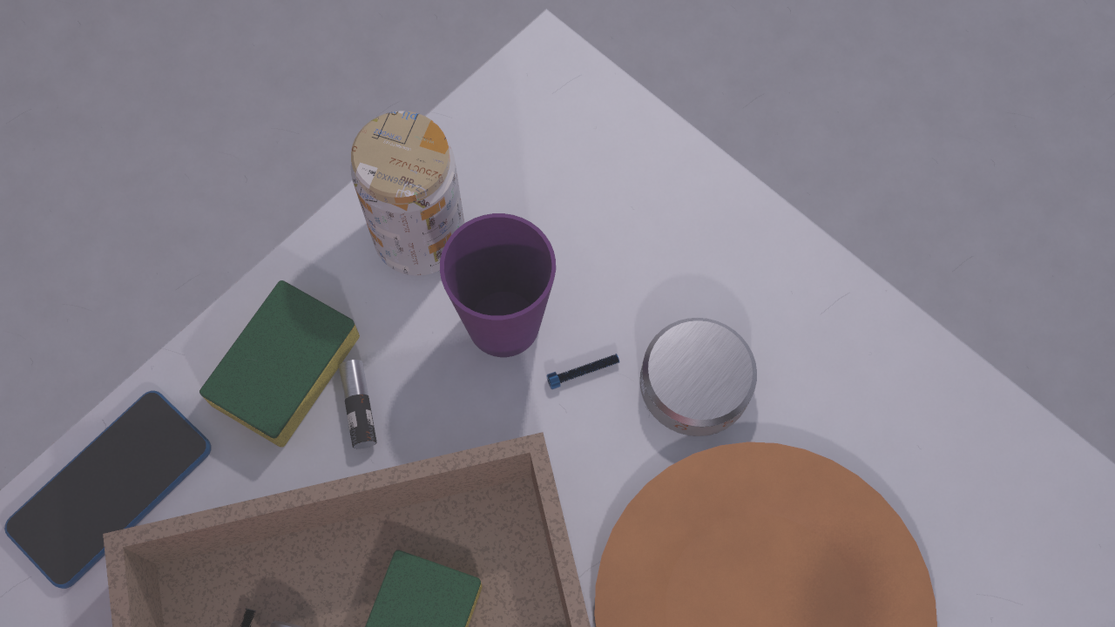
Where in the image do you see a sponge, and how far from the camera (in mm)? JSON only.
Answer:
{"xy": [280, 363], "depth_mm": 868}

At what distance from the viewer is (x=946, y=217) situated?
5.380 ft

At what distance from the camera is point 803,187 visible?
1655 mm

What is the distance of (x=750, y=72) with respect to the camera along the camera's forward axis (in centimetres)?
172.3

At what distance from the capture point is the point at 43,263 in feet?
5.268

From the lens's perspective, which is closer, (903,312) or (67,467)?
(67,467)

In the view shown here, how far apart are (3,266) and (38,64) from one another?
0.321m

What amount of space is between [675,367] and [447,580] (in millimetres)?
224

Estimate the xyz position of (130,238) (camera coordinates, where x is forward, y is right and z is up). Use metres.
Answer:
(1.620, -0.590, 0.104)

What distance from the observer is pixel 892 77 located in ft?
5.647

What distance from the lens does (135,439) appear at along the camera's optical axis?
871 mm

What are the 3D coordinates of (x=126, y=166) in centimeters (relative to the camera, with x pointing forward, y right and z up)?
(166.0, -60.9, 20.8)

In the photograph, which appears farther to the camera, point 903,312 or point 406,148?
point 903,312

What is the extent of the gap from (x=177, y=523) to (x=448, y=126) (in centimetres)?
39.0

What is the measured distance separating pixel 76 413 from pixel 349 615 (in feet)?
2.793

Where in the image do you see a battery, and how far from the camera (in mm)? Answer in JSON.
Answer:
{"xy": [357, 404], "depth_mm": 871}

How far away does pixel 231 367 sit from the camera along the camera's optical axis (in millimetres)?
867

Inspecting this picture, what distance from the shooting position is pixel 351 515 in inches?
33.35
